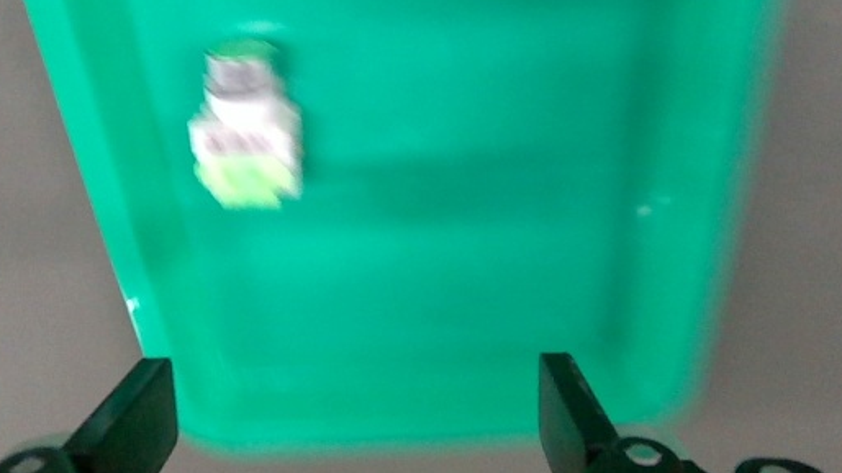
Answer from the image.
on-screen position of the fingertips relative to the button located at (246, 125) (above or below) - below
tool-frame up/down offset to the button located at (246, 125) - 6.8 centimetres up
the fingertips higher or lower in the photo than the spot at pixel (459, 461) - higher
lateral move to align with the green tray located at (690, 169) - 13.0 centimetres right
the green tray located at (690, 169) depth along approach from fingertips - 10.1 centimetres
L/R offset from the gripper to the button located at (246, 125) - 4.8 centimetres left
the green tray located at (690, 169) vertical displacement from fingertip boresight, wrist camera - 4.9 centimetres up
